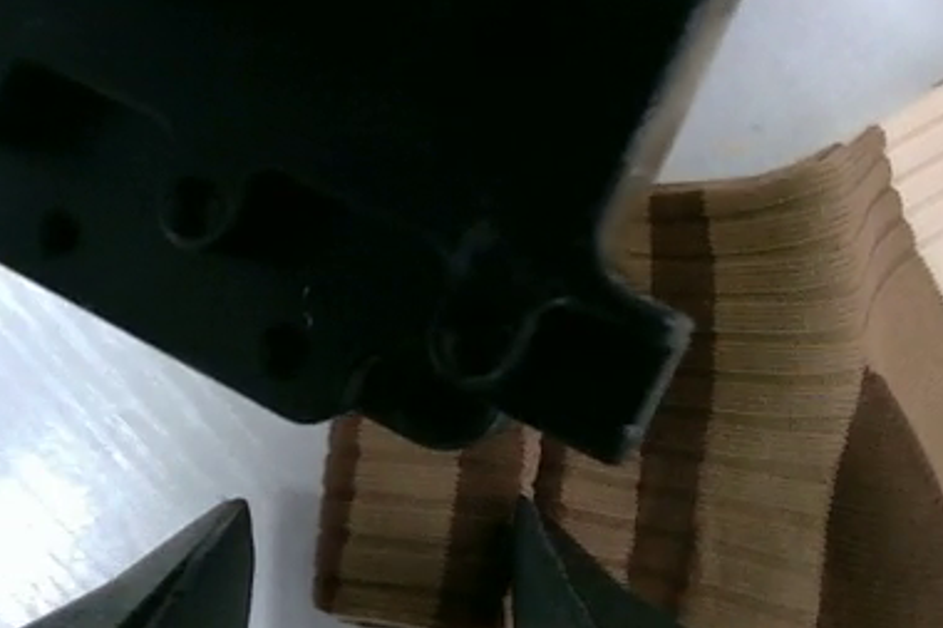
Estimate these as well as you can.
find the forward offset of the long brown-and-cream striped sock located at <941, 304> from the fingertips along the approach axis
About 4.9 centimetres.

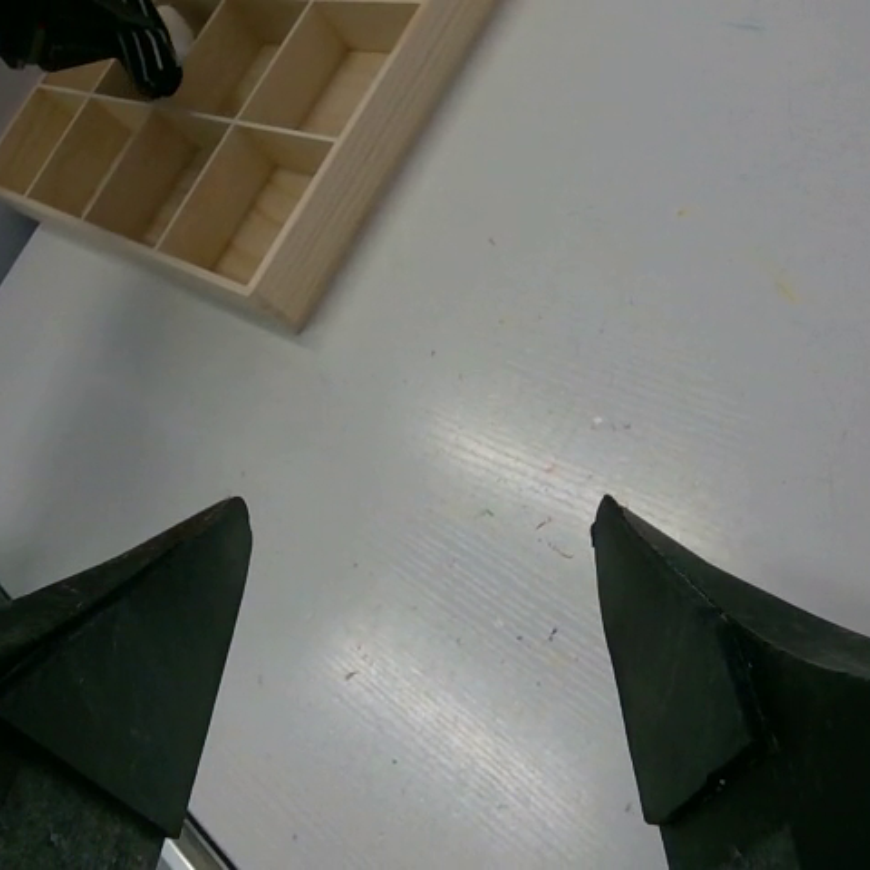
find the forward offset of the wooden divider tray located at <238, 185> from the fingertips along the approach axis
About 38.3 centimetres.

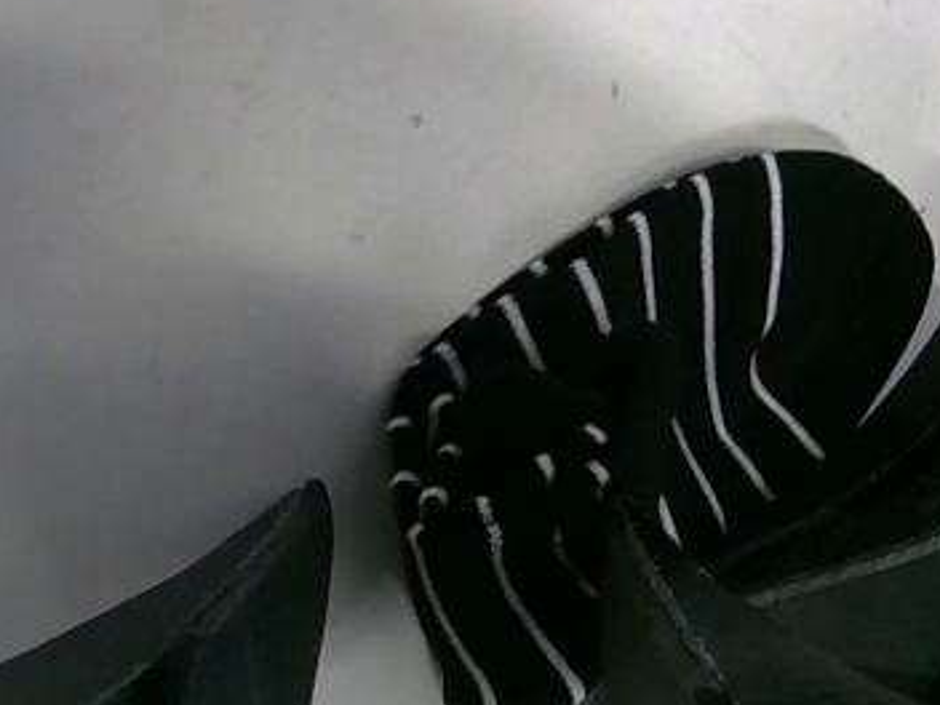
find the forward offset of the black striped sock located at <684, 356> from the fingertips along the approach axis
About 3.8 centimetres.

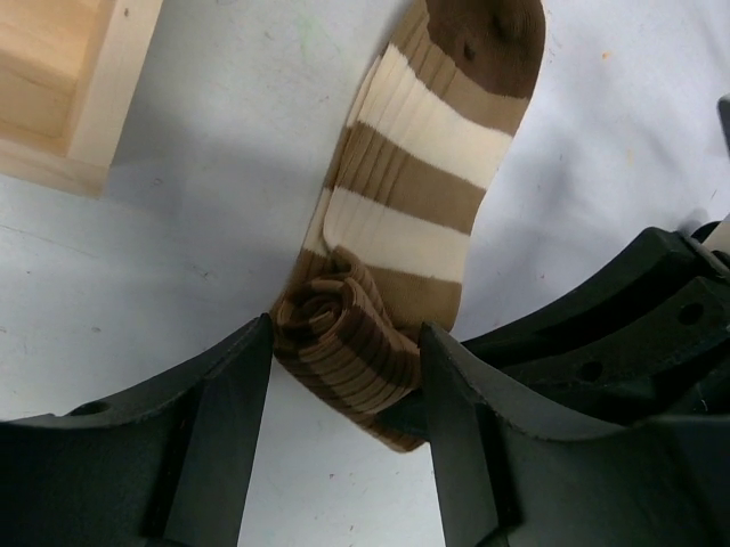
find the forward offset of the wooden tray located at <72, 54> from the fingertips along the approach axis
About 3.0 centimetres.

